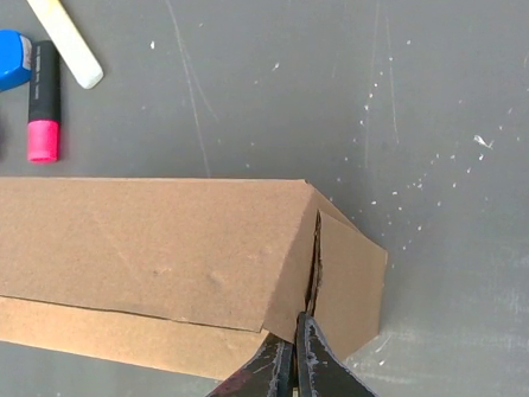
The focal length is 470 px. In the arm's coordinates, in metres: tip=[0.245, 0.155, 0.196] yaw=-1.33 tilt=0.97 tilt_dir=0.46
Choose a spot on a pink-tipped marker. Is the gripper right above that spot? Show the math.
Pink-tipped marker: pixel (45, 63)
Where the gripper would land: (346, 316)
Error right in the picture ≈ -0.283 m
Error up in the picture ≈ 0.206 m
Picture right, in the arm's axes = (cos(yaw), sin(yaw)) = (cos(-1.33), sin(-1.33)) = (0.238, -0.971)
Picture up, in the arm's axes = (-sin(yaw), cos(yaw)) = (0.971, 0.238)
Move = error right · picture right + error up · picture up = -0.283 · (0.238, -0.971) + 0.206 · (0.971, 0.238) = (0.133, 0.324) m
Goal = tip + move = (0.245, 0.155) + (0.133, 0.324) = (0.378, 0.479) m
Distance to move = √(0.133² + 0.324²) = 0.350 m
Lined up (within 0.02 m)? 0.350 ≥ 0.02, so no
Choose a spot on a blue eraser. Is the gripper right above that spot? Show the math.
Blue eraser: pixel (1, 52)
Where the gripper would land: (346, 316)
Error right in the picture ≈ -0.323 m
Error up in the picture ≈ 0.217 m
Picture right, in the arm's axes = (cos(yaw), sin(yaw)) = (cos(-1.33), sin(-1.33)) = (0.238, -0.971)
Picture up, in the arm's axes = (-sin(yaw), cos(yaw)) = (0.971, 0.238)
Move = error right · picture right + error up · picture up = -0.323 · (0.238, -0.971) + 0.217 · (0.971, 0.238) = (0.134, 0.365) m
Goal = tip + move = (0.245, 0.155) + (0.134, 0.365) = (0.379, 0.520) m
Distance to move = √(0.134² + 0.365²) = 0.389 m
Lined up (within 0.02 m)? 0.389 ≥ 0.02, so no
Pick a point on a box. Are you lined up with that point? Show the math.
Box: pixel (167, 274)
Where the gripper would land: (346, 316)
Error right in the picture ≈ -0.040 m
Error up in the picture ≈ 0.016 m
Picture right, in the arm's axes = (cos(yaw), sin(yaw)) = (cos(-1.33), sin(-1.33)) = (0.238, -0.971)
Picture up, in the arm's axes = (-sin(yaw), cos(yaw)) = (0.971, 0.238)
Move = error right · picture right + error up · picture up = -0.040 · (0.238, -0.971) + 0.016 · (0.971, 0.238) = (0.006, 0.043) m
Goal = tip + move = (0.245, 0.155) + (0.006, 0.043) = (0.251, 0.198) m
Distance to move = √(0.006² + 0.043²) = 0.043 m
Lined up (within 0.02 m)? 0.043 ≥ 0.02, so no
